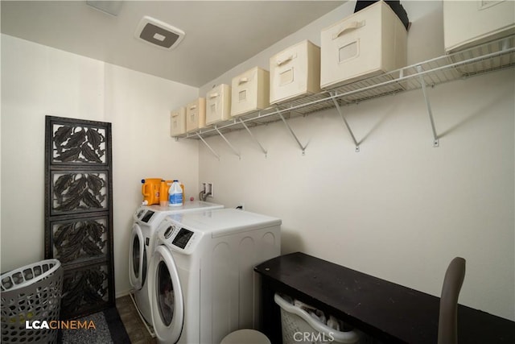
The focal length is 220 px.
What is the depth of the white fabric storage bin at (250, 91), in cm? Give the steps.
Endpoints: (250, 69), (250, 112)
True size ≈ 32.7 cm
Size in pixels = 112 - 69 = 43 px
Distance = focal length · true size / size in pixels = 220 · 32.7 / 43 = 167.3 cm
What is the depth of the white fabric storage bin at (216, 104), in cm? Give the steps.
Endpoints: (218, 85), (218, 123)
True size ≈ 33.1 cm
Size in pixels = 123 - 85 = 38 px
Distance = focal length · true size / size in pixels = 220 · 33.1 / 38 = 191.6 cm
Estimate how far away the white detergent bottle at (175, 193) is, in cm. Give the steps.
Endpoints: (175, 180), (175, 206)
True size ≈ 28.2 cm
Size in pixels = 206 - 180 = 26 px
Distance = focal length · true size / size in pixels = 220 · 28.2 / 26 = 238.6 cm
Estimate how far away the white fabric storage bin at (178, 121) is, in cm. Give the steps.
Endpoints: (177, 108), (177, 136)
True size ≈ 34.8 cm
Size in pixels = 136 - 108 = 28 px
Distance = focal length · true size / size in pixels = 220 · 34.8 / 28 = 273.4 cm
